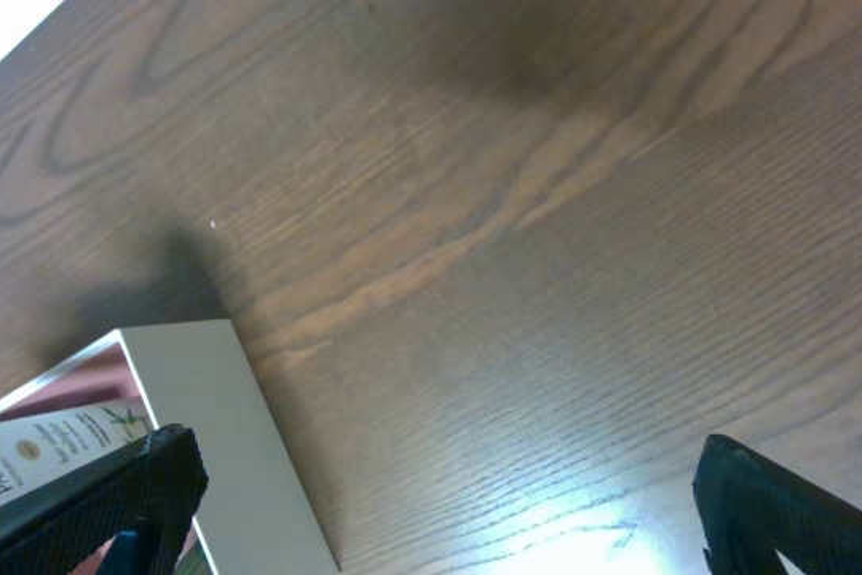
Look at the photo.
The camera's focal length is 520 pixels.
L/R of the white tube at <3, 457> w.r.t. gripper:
Left
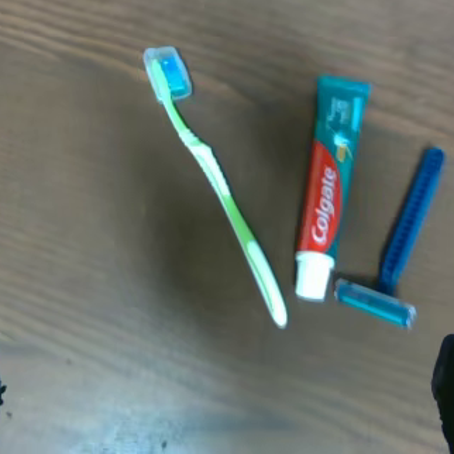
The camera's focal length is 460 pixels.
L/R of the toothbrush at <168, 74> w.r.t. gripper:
Left
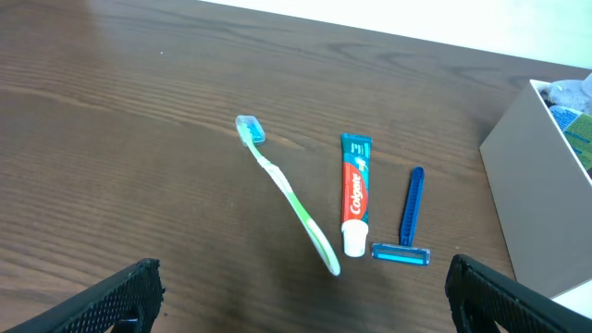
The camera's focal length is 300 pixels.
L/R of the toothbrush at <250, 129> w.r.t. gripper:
Left
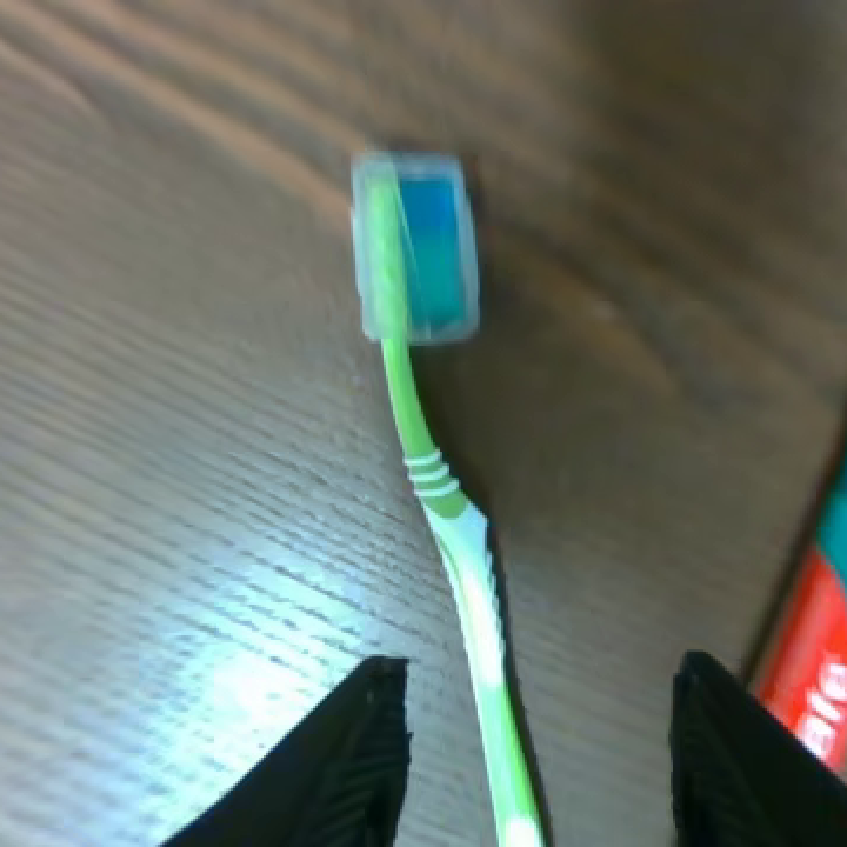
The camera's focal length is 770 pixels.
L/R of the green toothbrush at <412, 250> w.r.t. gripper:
Left
